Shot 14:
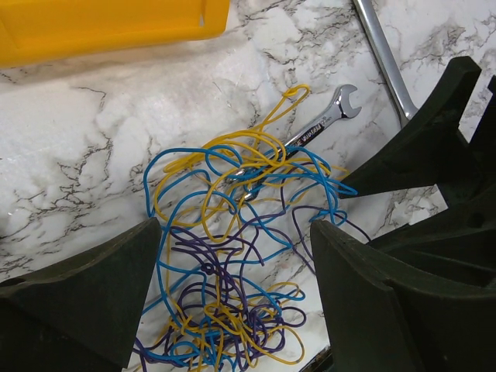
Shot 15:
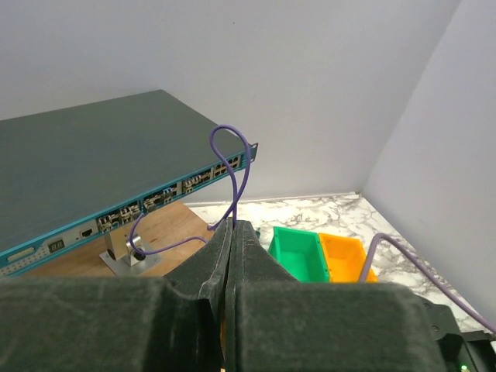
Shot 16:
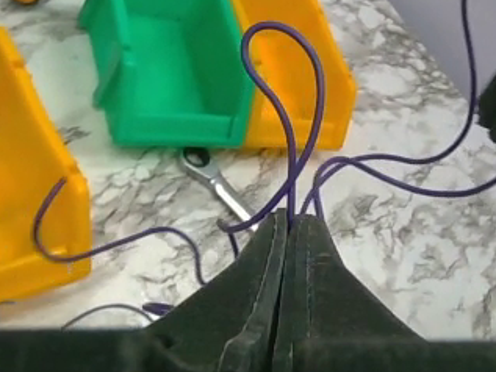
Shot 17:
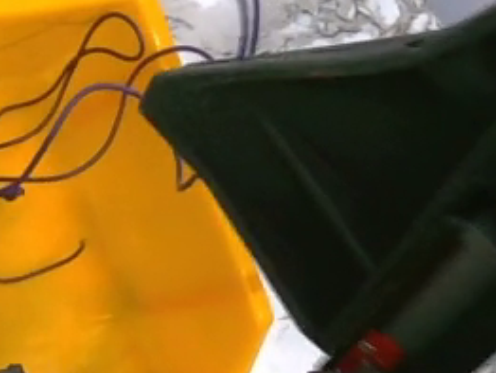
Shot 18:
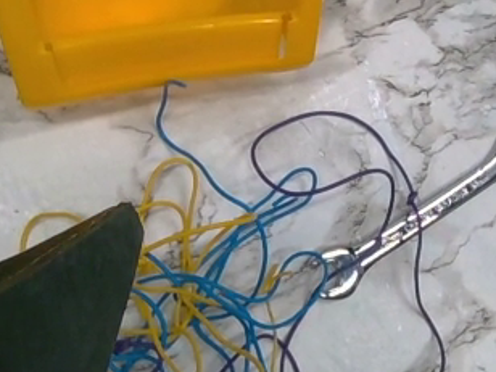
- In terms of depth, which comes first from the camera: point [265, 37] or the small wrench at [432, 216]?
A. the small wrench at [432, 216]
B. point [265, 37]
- B
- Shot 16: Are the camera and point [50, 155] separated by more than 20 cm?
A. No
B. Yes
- B
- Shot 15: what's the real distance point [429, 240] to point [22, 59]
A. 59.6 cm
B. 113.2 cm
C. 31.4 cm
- B
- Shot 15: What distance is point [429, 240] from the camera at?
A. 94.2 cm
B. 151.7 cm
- A
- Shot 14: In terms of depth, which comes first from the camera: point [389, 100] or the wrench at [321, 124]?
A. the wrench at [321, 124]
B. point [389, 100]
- A
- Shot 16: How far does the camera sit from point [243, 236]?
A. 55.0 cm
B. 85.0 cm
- A
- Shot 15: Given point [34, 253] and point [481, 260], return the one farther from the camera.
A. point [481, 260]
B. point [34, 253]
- A
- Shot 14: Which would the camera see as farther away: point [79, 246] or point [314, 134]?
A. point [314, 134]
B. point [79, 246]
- A
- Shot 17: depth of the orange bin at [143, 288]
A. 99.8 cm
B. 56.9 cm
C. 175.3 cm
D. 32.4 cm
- D
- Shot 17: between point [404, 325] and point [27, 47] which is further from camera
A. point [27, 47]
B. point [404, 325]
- A
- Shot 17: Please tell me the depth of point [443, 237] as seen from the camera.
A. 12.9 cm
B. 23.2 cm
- A
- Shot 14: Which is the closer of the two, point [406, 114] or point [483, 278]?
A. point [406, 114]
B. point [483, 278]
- B
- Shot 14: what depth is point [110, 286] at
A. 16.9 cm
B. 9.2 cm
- B
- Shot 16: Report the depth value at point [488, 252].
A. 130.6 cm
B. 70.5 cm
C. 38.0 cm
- B
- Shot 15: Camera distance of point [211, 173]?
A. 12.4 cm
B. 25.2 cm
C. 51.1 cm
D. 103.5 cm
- C
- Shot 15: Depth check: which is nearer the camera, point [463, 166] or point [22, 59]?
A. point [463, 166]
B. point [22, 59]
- B
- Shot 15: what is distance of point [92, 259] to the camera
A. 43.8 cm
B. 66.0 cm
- B
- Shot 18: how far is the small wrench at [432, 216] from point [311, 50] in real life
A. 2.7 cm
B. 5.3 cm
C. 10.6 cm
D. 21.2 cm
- C
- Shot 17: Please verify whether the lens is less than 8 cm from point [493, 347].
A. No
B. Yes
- A
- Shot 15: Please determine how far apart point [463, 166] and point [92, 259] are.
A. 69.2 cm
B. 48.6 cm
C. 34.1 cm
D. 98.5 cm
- D
